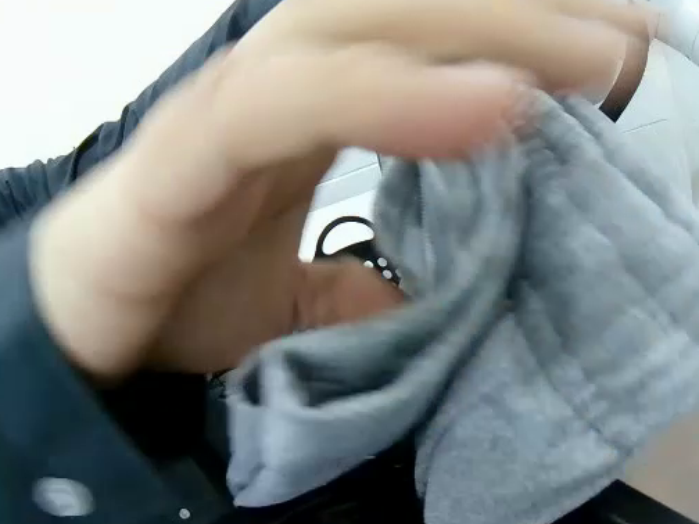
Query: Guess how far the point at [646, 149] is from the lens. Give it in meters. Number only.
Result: 1.51
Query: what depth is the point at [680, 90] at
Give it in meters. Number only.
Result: 1.37
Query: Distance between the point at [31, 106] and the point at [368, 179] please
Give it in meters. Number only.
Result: 1.61
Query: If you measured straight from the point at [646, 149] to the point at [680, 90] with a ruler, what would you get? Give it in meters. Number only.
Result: 0.25
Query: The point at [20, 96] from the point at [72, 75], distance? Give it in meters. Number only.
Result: 0.38
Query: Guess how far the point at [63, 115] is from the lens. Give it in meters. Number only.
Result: 1.93
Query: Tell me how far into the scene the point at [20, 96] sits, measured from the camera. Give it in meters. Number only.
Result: 1.91
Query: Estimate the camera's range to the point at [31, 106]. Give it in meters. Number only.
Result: 1.93
